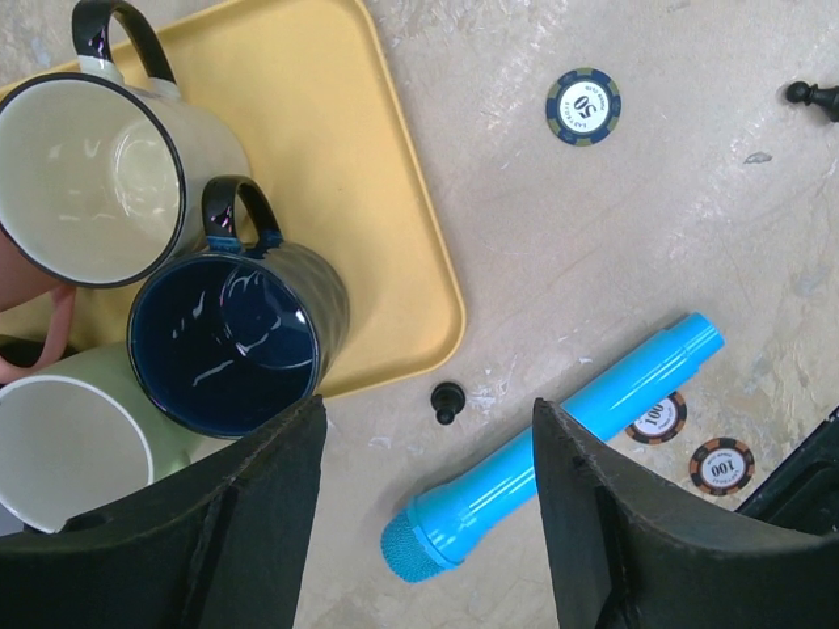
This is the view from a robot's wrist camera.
**Suppose a grasp at the current spot misses the dark blue mug. Seen from the camera, which side of the dark blue mug did the empty grasp land on, left or right? Return JSON.**
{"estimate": "right"}

**Tallying items from right to left across the image, does the dark blue mug get tallied before the blue microphone-like tube? Return JSON.**
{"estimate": "no"}

